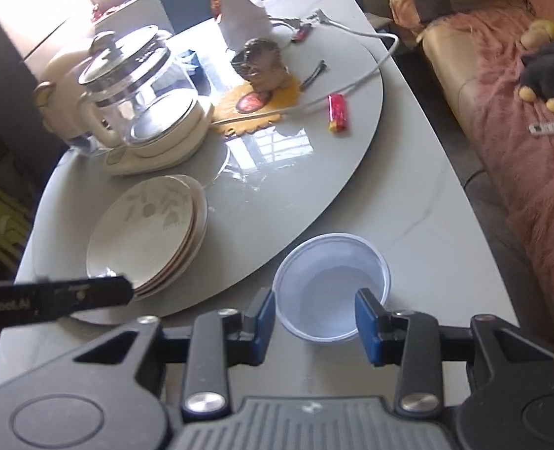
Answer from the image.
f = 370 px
what is distance between the point at x=335, y=61 and the point at x=434, y=248
[A] 0.42 m [B] 0.69 m
=> A
Estimate depth: the point at x=111, y=120.
[A] 2.17 m [B] 0.57 m [C] 4.22 m [D] 1.12 m
=> B
Compute the depth of the point at x=77, y=331 in camera coordinates.
[A] 0.50 m [B] 0.73 m
=> A
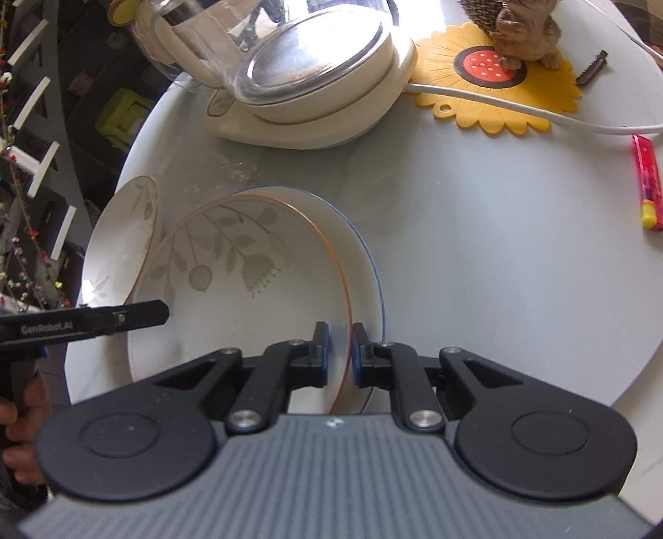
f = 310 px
what is distance between the point at x=398, y=126 and the point at x=405, y=71
[A] 0.14 m [B] 0.10 m [C] 0.07 m [D] 0.05 m
=> D
Estimate depth: the point at x=460, y=337.
[A] 0.17 m [B] 0.08 m
=> A
Compute the depth of the point at x=405, y=71 in camera coordinates.
[A] 0.22 m [B] 0.10 m
=> A
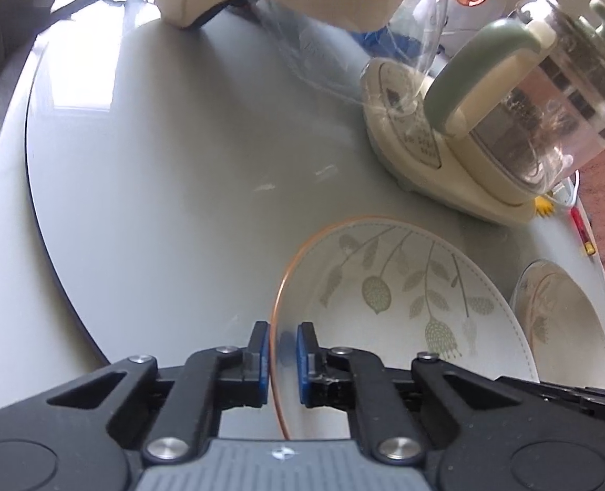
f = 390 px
what is distance between the point at x=541, y=358 and the point at x=24, y=316
[A] 0.85 m [B] 1.25 m [C] 0.39 m [D] 0.58 m
=> C
Estimate depth: the point at x=177, y=186.
[A] 0.45 m [B] 0.25 m
=> B
Compute the depth of the point at x=541, y=358 in camera coordinates.
[A] 0.10 m [B] 0.30 m [C] 0.17 m [D] 0.52 m
=> B
